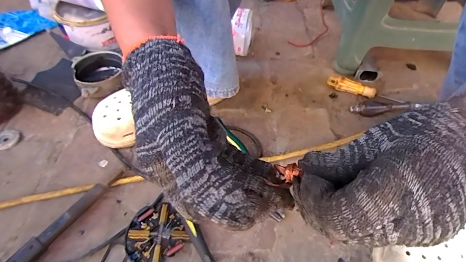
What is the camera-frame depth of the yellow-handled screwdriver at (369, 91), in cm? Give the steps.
Opposite edges: (326, 83), (405, 102)
Real size parallel to the image plane ≈ 16.4 cm
Apparent size = sqrt((405 - 326)^2 + (102 - 83)^2) = 81 px
Focal length ≈ 280 px
Depth = focal length * real size / apparent size = 280 * 16.4 / 81 = 56.7 cm
